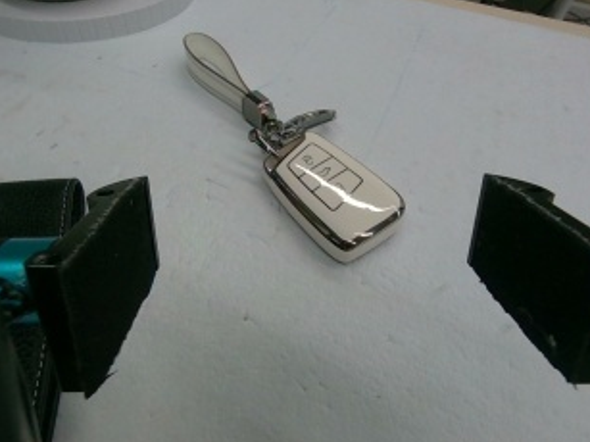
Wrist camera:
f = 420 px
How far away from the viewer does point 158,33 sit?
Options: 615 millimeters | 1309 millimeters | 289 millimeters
289 millimeters
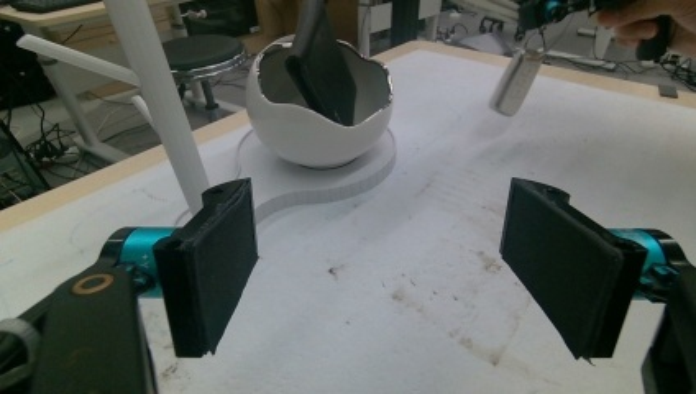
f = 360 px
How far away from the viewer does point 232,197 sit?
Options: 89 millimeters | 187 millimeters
89 millimeters
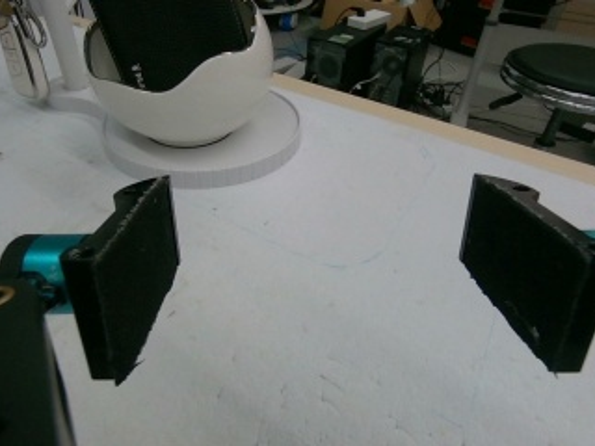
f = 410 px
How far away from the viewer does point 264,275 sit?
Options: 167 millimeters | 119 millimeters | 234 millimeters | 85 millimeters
234 millimeters
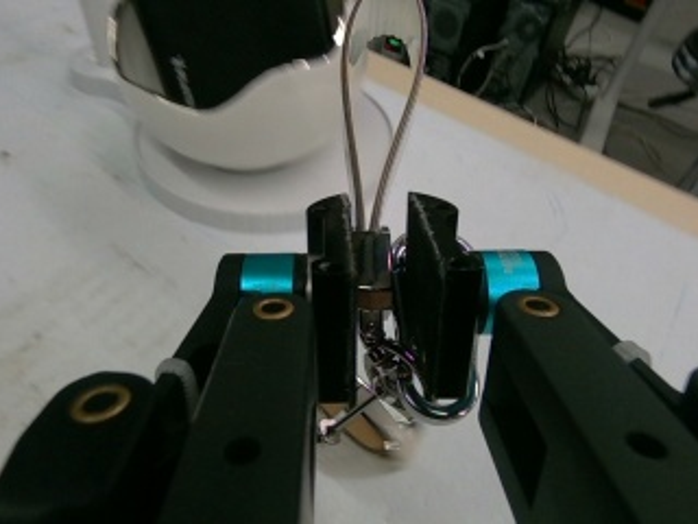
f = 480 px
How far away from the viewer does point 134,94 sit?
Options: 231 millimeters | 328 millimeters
231 millimeters
